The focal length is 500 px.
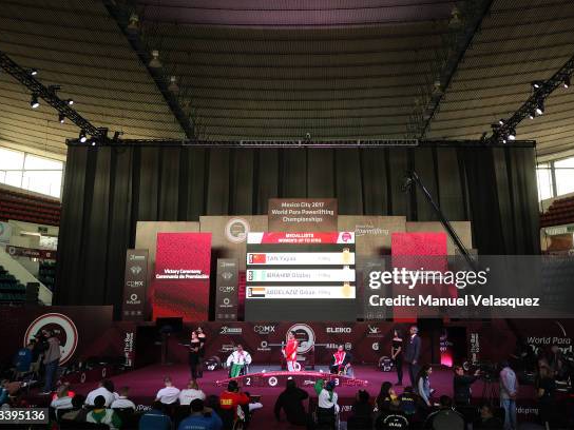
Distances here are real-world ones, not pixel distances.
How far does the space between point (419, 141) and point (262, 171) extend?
5855mm

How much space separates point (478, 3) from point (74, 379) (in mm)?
13051

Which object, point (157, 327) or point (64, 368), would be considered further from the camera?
point (157, 327)

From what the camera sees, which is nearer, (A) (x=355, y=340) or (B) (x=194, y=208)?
(A) (x=355, y=340)

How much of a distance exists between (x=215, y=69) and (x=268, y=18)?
10.8 feet

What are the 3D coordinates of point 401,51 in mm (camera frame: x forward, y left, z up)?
(15617, -3562, 5102)

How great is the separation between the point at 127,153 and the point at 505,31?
13.6 meters

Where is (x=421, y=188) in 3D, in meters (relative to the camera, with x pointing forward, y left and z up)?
(17.13, -4.60, 0.92)

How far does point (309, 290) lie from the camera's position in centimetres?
1475

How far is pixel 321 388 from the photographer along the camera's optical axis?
9.06m

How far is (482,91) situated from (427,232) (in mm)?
5532

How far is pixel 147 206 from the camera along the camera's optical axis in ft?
62.3

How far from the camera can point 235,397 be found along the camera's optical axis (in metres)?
7.97

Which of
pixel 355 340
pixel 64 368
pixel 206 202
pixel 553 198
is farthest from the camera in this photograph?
pixel 553 198

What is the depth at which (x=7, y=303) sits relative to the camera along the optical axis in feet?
61.0

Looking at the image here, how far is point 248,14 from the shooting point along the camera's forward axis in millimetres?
13927

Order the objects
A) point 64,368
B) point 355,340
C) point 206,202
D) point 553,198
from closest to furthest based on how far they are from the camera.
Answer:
point 64,368
point 355,340
point 206,202
point 553,198

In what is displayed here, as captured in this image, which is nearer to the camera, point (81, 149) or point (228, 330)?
point (228, 330)

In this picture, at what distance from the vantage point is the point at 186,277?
15.9 m

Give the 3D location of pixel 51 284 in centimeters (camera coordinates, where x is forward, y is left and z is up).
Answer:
(2308, 1066, -313)

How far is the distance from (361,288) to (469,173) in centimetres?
636

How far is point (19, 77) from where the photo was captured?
47.2 ft

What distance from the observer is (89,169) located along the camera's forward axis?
757 inches
